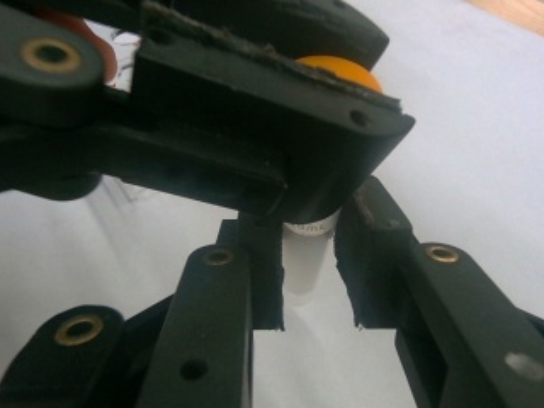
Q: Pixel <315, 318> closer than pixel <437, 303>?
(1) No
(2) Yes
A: 1
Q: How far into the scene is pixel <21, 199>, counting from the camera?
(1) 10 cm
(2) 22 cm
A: 2
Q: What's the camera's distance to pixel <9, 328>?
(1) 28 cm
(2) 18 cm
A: 2
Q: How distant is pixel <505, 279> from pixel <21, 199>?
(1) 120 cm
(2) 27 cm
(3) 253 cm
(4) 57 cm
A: 2
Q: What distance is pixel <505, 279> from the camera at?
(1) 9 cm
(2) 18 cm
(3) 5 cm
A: 2
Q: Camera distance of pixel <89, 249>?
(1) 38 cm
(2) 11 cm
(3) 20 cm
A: 3
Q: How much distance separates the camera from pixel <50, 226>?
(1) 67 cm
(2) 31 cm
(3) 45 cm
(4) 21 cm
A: 4
